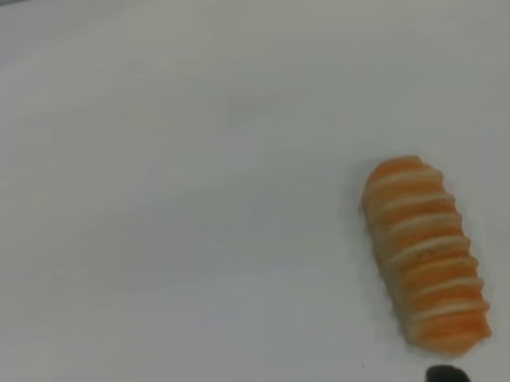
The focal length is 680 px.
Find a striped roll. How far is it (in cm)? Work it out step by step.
Location: (428, 265)
Edges: (389, 159), (460, 353)
Size in pixels = √((460 - 389)² + (353 - 159)²) = 207 px
True size ≈ 14.6 cm
Depth = focal length · true size / size in pixels = 680 · 14.6 / 207 = 48.0 cm
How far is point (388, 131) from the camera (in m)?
0.532
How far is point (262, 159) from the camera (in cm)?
52.4
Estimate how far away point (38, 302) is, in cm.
48.4
